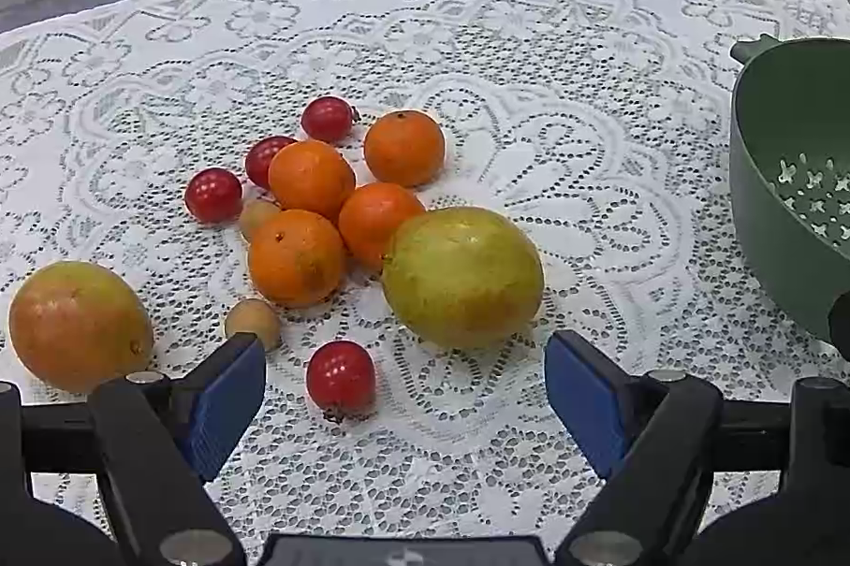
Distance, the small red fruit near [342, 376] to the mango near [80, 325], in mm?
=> 117
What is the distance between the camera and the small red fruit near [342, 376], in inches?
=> 11.2
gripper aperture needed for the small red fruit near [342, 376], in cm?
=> 3.1
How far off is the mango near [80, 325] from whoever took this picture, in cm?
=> 27.7
